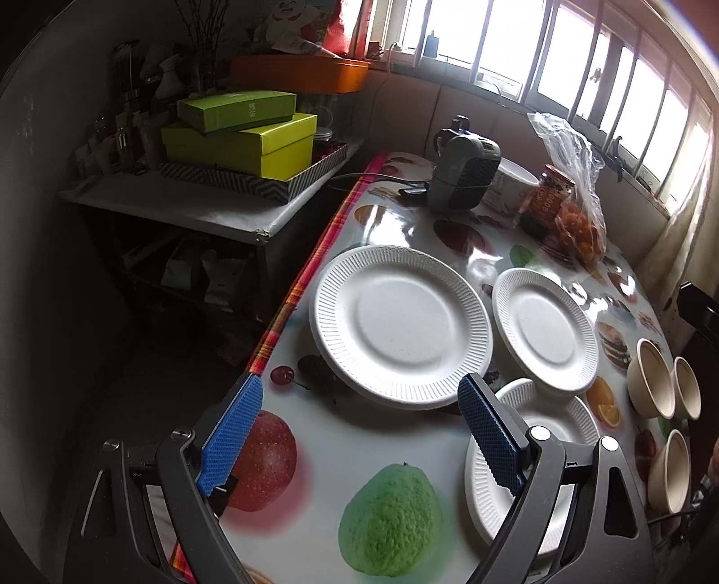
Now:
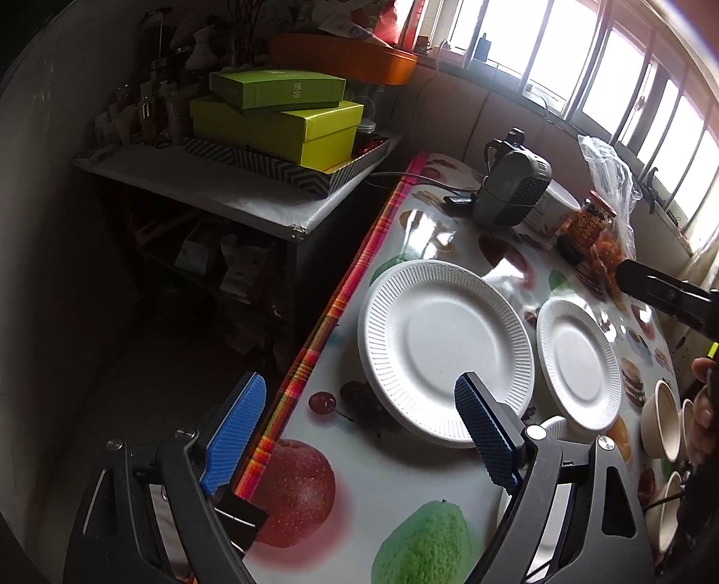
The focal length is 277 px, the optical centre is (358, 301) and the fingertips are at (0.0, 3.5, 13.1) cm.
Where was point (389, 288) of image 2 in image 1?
[338, 272]
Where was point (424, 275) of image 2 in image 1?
[373, 258]
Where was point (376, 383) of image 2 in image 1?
[329, 356]
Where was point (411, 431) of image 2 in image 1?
[366, 396]
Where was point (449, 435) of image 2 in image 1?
[402, 398]
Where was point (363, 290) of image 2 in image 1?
[316, 277]
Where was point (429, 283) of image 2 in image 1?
[379, 265]
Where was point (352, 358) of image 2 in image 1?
[307, 335]
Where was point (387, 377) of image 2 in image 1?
[339, 350]
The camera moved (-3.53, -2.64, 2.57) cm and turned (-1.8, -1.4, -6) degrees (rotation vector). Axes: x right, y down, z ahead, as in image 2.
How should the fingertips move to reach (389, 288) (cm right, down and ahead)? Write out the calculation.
Match in image 1: (338, 272)
Lens distortion: small
With the camera's turn undone = (338, 272) rotated by (1.8, 1.4, 6) degrees = (348, 262)
Shift in x = 348 - 389 = -41 px
Pixels from centre = 348 - 358 = -10 px
Depth = (focal length × move right - pixels from centre × move ahead) / shift = (277 × (-3.53) - (-10) × 2.57) / (-41) = (-977.81 - (-25.7)) / (-41) = -952.11 / (-41) = 23.2 cm
Right of the camera = (x - centre x) × depth / focal length = (389 - 358) × 23.2 / 277 = 2.6 cm
Down from the camera = (y - centre y) × depth / focal length = (288 - 301) × 23.2 / 277 = -1.1 cm
Offset = (right, down, depth) - fingertips = (2.6, -1.1, 23.2) - (0.0, 3.5, 13.1) = (2.6, -4.6, 10.1) cm
Between the fingers? no
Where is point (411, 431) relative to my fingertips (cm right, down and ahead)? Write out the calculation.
Match in image 1: (366, 396)
Lens distortion: too large to triangulate
Depth by eye ≈ 17.4 cm
Right of the camera ≈ 3.7 cm
Down from the camera ≈ 8.9 cm
Offset = (right, down, depth) - fingertips = (3.7, 8.9, 17.4) - (0.0, 3.5, 13.1) = (3.7, 5.4, 4.3) cm
Between the fingers? no
